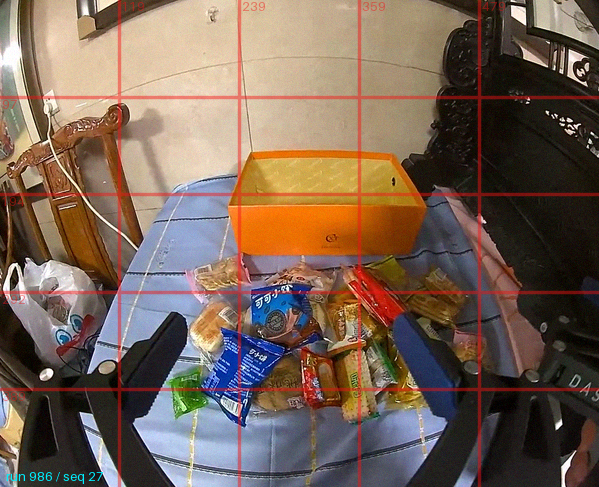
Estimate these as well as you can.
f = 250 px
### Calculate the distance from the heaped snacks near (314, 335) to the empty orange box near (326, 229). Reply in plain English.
Approximately 188 mm.

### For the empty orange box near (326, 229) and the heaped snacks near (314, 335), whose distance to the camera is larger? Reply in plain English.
The empty orange box, I'd say.

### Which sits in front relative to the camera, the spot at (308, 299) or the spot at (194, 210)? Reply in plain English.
The spot at (308, 299) is nearer.

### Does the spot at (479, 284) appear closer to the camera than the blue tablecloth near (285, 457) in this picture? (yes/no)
No.

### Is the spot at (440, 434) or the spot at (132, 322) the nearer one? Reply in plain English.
It looks like the spot at (440, 434) is nearer.

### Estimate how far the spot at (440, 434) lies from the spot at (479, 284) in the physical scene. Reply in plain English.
approx 287 mm

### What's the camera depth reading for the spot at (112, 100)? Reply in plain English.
It's 441 mm away.

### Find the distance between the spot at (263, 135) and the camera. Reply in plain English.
The camera is 561 mm from the spot at (263, 135).

